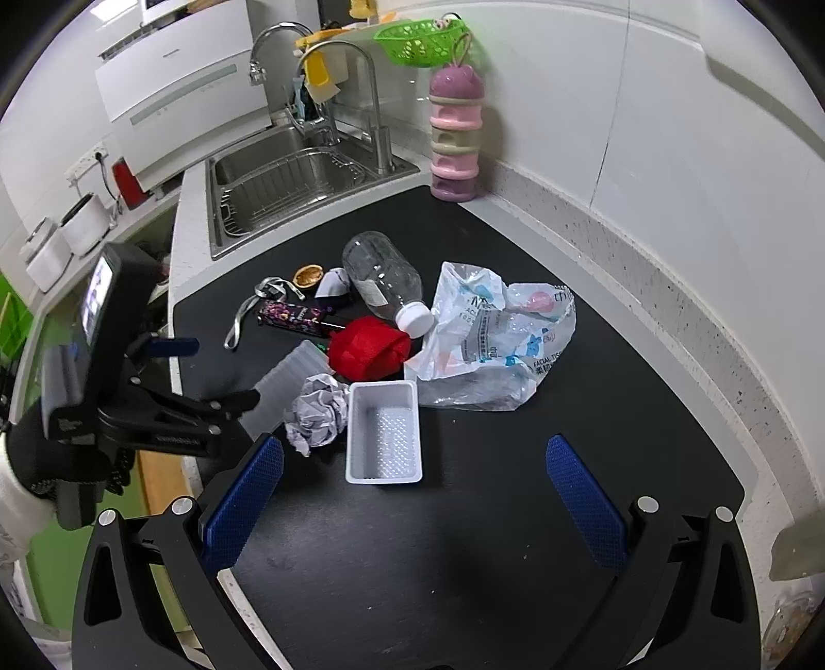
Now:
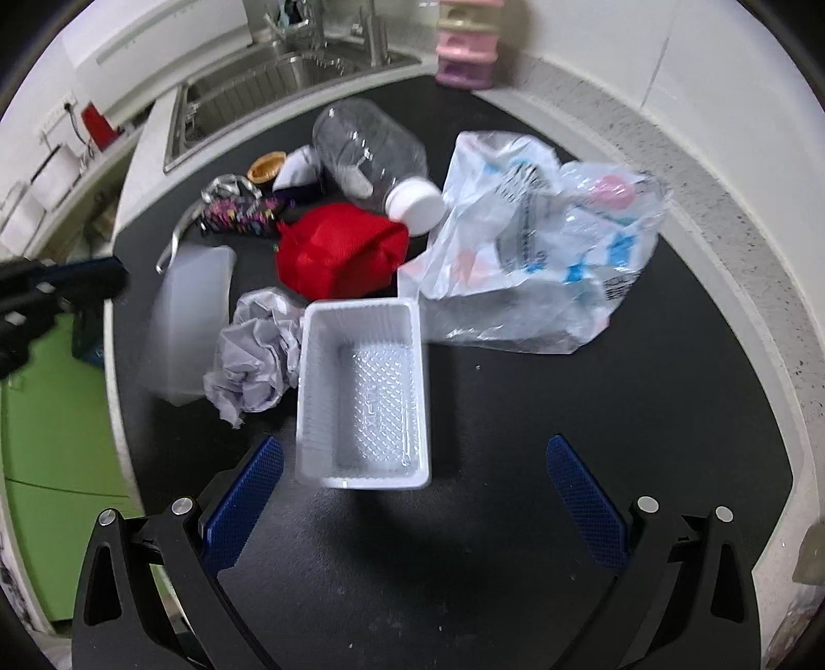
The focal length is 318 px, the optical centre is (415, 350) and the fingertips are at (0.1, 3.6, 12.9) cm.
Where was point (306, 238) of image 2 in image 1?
[347, 342]
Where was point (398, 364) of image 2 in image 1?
[404, 419]
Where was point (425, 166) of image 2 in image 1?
[421, 288]
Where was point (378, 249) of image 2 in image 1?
[392, 351]
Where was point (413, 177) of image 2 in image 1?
[412, 300]
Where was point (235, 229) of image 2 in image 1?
[287, 326]
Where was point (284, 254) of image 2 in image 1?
[333, 351]
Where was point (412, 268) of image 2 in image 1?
[412, 362]
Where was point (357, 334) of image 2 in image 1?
[379, 402]
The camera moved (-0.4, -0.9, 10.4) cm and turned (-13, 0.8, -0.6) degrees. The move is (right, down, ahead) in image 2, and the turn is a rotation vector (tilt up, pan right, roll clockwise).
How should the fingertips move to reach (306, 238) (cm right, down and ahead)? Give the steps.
In image 1: (347, 342)
Lens distortion: too large to triangulate
Estimated depth: about 14.6 cm
Right of the camera: about -5.5 cm
Down from the camera: about -5.6 cm
Offset = (right, down, depth) - fingertips = (-5.5, -5.6, 14.6) - (0.1, 3.6, 12.9) = (-5.6, -9.2, 1.7) cm
Is that point where the fingertips would close? no
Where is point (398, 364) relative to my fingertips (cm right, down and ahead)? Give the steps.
In image 1: (404, 419)
Lens distortion: too large to triangulate
Estimated depth: about 16.6 cm
Right of the camera = (x - centre x) * depth / focal length = (398 - 415) * 16.6 / 318 = -0.9 cm
Down from the camera = (y - centre y) * depth / focal length = (364 - 350) * 16.6 / 318 = 0.7 cm
Offset = (right, down, depth) - fingertips = (-0.9, 0.7, 16.6) - (0.1, 3.6, 12.9) = (-1.0, -2.9, 3.7) cm
Is that point where the fingertips would close? no
